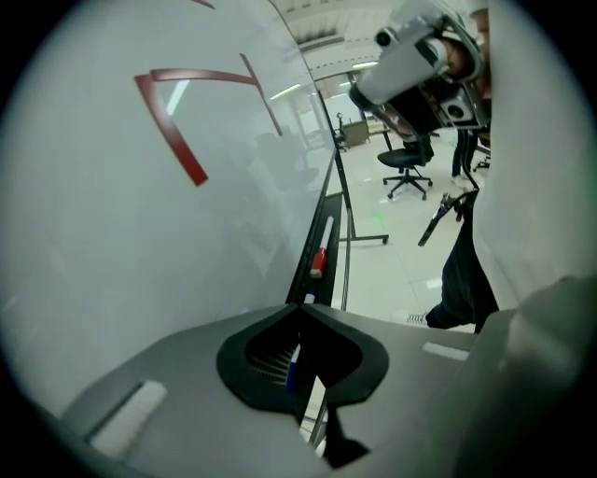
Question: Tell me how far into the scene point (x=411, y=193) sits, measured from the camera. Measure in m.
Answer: 1.462 m

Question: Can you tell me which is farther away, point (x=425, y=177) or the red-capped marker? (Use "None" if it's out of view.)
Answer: Point (x=425, y=177)

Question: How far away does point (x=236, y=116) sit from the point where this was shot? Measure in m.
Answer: 0.095 m

